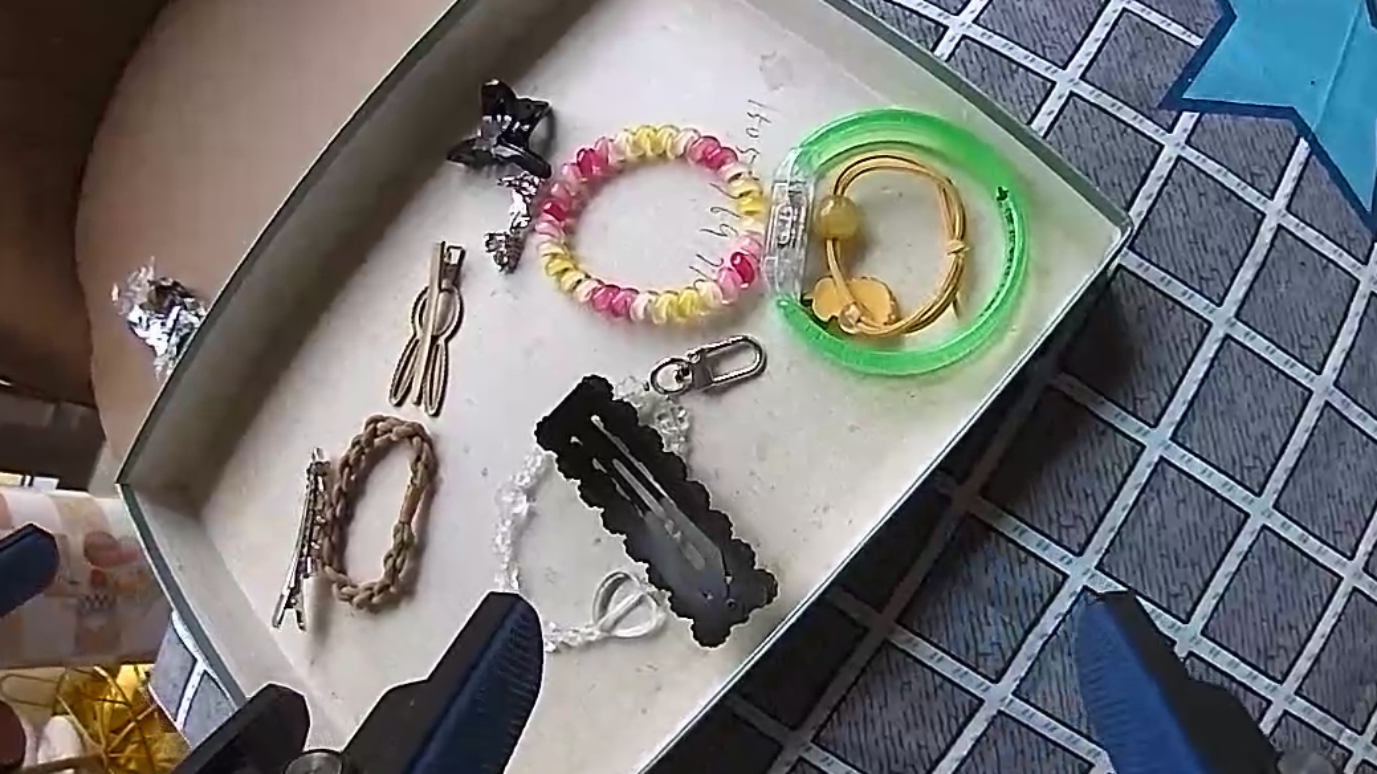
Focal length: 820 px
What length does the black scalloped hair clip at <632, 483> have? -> 79 mm or so.
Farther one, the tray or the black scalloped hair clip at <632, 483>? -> Probably the tray.
